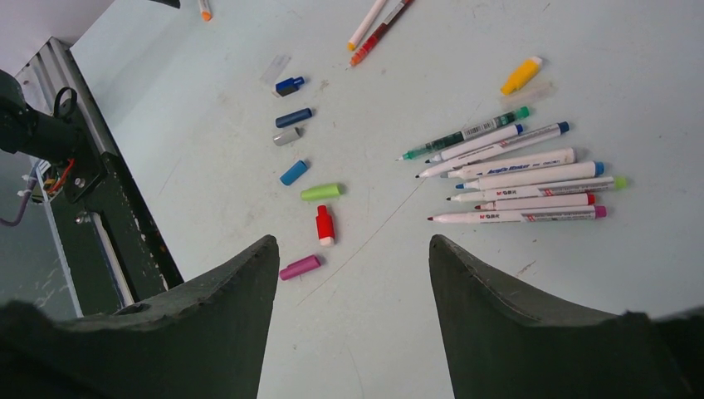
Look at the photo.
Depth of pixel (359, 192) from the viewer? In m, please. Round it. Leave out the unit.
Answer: 0.35
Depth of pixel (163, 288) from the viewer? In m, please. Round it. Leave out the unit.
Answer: 0.40
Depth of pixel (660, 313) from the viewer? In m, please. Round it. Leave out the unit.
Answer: 0.24
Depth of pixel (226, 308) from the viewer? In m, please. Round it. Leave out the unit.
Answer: 0.09
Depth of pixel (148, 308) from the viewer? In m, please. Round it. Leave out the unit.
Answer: 0.08
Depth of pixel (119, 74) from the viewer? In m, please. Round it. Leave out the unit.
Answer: 0.57
